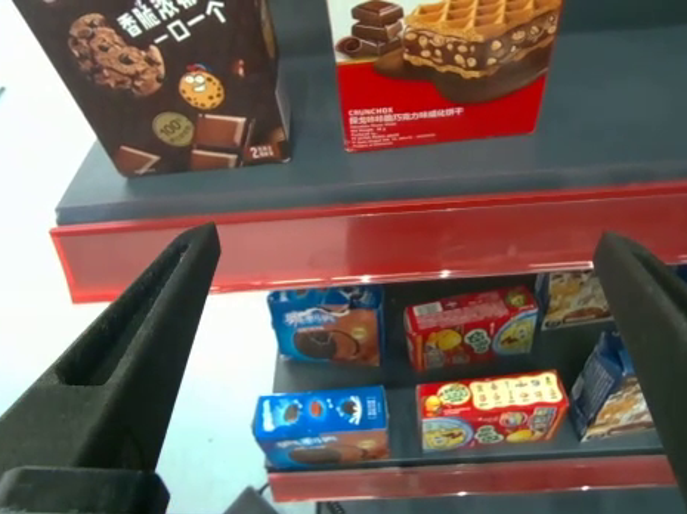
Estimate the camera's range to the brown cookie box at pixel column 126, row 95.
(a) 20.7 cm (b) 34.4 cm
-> a
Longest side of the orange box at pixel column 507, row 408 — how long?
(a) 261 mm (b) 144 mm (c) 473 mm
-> b
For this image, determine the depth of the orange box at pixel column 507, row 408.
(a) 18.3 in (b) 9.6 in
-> a
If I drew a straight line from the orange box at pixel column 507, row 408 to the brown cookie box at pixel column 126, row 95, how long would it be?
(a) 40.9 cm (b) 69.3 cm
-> a
